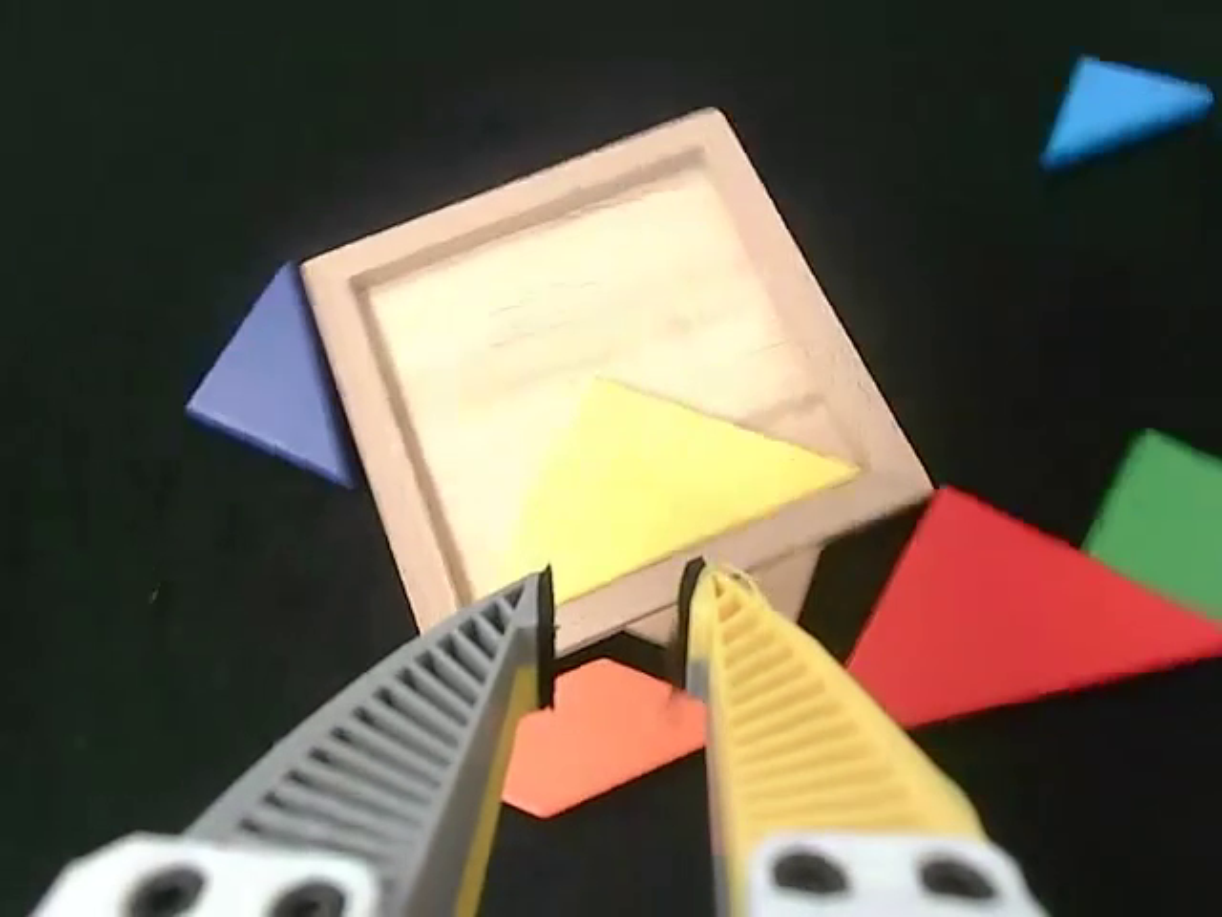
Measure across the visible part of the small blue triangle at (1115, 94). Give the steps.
Actual size: about 2.3 cm
Edge pixels: (1104, 62), (1131, 142)
Size in pixels = sqrt((1131 - 1104)^2 + (142 - 62)^2) = 84 px
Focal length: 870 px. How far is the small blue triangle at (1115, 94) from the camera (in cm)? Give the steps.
Distance = focal length * actual size / size in pixels = 870 * 2.3 / 84 = 23.8 cm
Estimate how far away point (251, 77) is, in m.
0.262
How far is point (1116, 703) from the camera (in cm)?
18.8
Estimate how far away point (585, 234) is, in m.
0.237
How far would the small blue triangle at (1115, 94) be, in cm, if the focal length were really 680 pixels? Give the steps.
Distance = focal length * actual size / size in pixels = 680 * 2.3 / 84 = 18.6 cm
